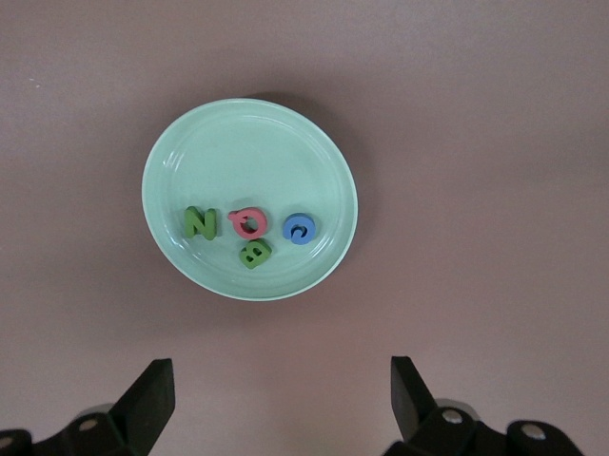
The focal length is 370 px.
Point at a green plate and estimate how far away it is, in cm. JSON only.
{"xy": [235, 154], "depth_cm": 33.8}
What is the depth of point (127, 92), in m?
0.325
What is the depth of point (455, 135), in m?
0.321
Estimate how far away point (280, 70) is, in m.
0.309
